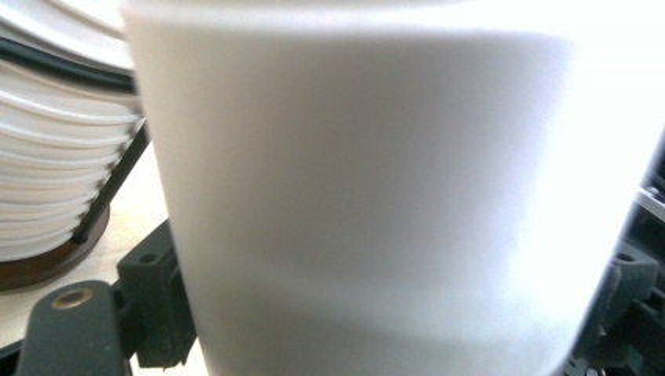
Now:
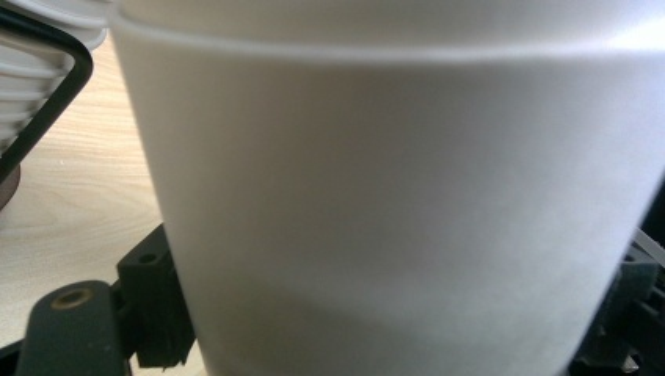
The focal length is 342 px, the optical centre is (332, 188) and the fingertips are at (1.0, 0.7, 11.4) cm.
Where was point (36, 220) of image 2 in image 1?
[127, 244]
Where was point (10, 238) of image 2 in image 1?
[109, 262]
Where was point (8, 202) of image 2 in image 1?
[103, 234]
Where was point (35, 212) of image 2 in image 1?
[125, 238]
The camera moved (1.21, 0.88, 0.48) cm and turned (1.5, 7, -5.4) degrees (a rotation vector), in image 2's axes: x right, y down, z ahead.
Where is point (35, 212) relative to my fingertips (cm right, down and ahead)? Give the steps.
Match in image 1: (125, 238)
Lens distortion: small, but the parallax is too slight for a reliable depth
Estimated depth ≈ 20.2 cm
Right of the camera ≈ -17.8 cm
Down from the camera ≈ 1.4 cm
Offset = (right, down, depth) − fingertips = (-17.8, 1.4, 20.2) − (1.0, 0.7, 11.4) = (-18.8, 0.7, 8.8) cm
Would closing now pinch that exact spot? no
